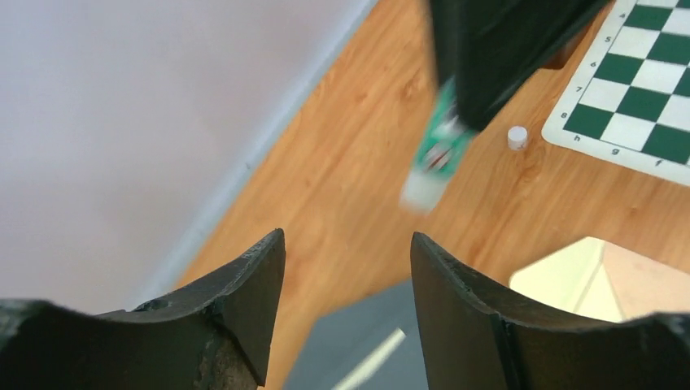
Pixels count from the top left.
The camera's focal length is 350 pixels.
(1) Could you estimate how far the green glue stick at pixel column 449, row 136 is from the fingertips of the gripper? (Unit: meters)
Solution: 0.06 meters
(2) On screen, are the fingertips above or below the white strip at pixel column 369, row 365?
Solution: above
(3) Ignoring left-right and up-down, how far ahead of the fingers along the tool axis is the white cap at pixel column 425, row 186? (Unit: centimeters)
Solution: 2 centimeters
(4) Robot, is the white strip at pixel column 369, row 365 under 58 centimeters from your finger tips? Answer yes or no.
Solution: yes
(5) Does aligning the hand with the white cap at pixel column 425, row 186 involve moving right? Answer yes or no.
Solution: yes
